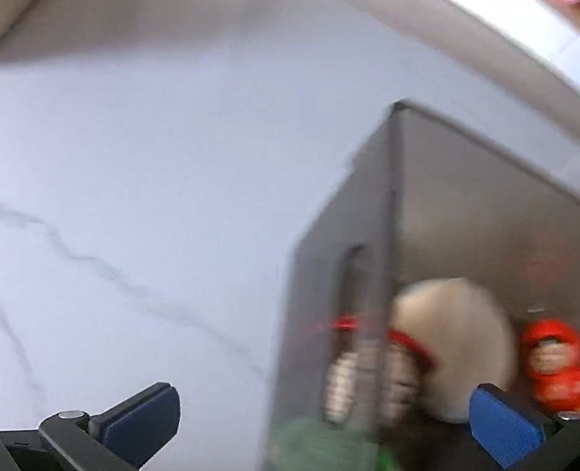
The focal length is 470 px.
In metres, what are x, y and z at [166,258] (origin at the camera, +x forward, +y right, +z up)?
(0.263, -0.071, -0.013)

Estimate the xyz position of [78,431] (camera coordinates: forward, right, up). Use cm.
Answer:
(8.3, -4.4, -3.9)

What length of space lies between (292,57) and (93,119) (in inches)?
7.01

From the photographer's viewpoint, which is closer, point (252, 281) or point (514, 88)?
point (252, 281)

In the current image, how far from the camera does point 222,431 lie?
9.07 inches

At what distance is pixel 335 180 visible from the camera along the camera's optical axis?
13.15 inches

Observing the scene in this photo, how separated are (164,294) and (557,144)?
0.488 meters

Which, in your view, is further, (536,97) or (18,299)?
(536,97)

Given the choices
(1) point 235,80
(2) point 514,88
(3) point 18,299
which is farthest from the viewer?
(2) point 514,88

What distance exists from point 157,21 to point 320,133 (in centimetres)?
16.5

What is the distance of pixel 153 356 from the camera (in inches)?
9.28

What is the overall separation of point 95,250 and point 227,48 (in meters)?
0.200

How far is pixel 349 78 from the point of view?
393 millimetres

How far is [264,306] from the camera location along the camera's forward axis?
0.272 m

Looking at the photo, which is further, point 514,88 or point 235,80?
point 514,88

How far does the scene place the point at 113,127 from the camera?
0.947 ft

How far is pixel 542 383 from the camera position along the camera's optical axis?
30.6 cm

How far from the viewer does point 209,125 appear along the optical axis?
1.037 ft

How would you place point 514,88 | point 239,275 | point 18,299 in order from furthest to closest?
point 514,88 → point 239,275 → point 18,299

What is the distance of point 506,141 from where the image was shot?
44.9cm

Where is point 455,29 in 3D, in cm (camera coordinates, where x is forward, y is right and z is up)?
(135.7, 52.6, 68.4)

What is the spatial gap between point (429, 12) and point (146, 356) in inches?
57.26

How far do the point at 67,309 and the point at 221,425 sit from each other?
0.104 meters
